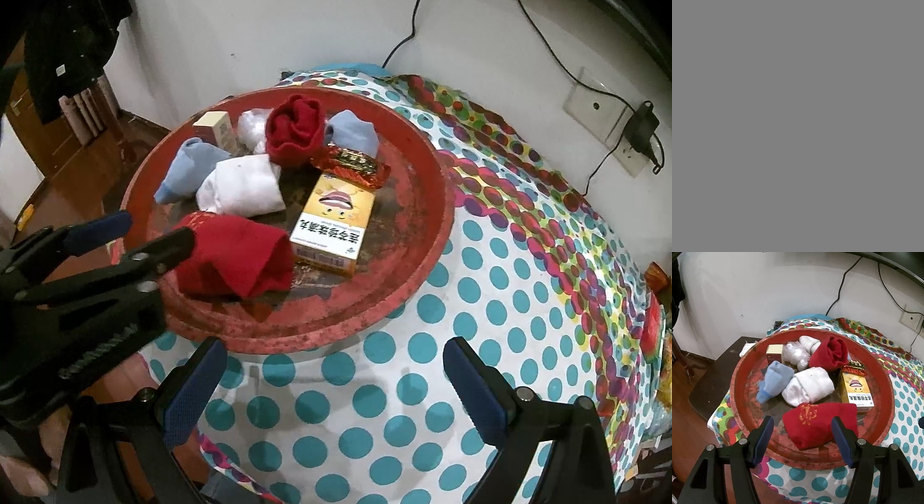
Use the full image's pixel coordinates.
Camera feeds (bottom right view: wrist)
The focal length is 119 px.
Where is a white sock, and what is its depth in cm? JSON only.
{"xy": [808, 386], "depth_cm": 18.1}
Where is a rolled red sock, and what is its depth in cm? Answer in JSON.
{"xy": [830, 354], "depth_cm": 18.3}
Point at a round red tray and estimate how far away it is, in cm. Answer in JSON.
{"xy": [887, 387], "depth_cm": 20.7}
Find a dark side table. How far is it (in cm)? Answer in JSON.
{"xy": [717, 376], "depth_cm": 43.2}
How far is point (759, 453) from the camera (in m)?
0.070
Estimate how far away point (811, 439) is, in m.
0.142
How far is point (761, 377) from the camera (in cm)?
24.4
